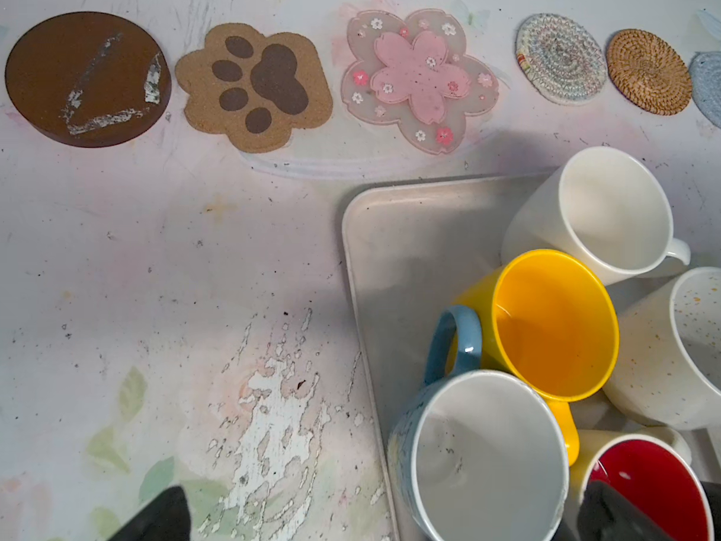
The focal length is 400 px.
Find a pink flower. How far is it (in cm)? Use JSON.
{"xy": [423, 80], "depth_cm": 37.9}
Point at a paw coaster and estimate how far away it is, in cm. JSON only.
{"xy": [253, 83], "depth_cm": 33.6}
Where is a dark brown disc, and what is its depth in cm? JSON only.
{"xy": [87, 68], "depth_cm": 30.6}
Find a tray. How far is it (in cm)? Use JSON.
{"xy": [423, 234], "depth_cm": 33.4}
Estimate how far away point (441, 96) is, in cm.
38.0
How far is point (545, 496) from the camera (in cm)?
20.6
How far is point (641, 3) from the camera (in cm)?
49.0
